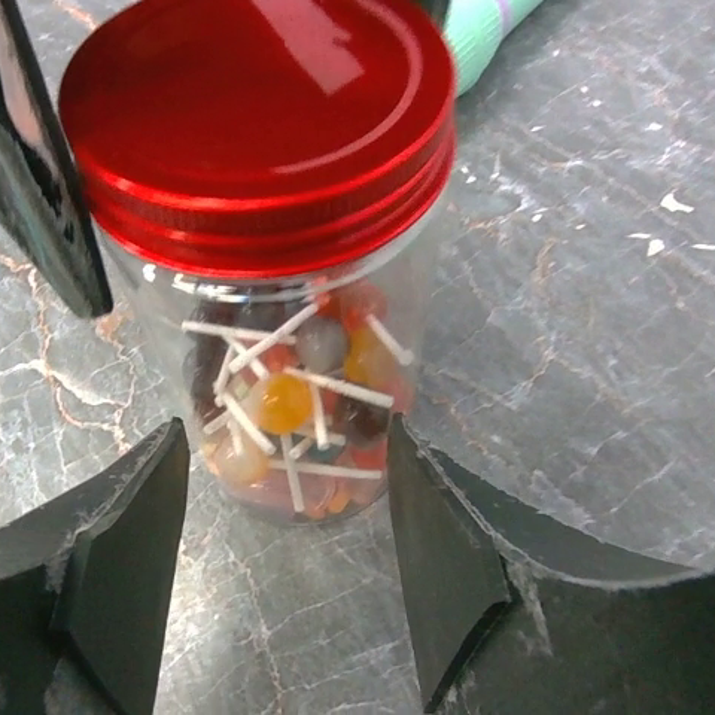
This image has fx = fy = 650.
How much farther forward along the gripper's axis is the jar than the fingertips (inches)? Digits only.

0.2

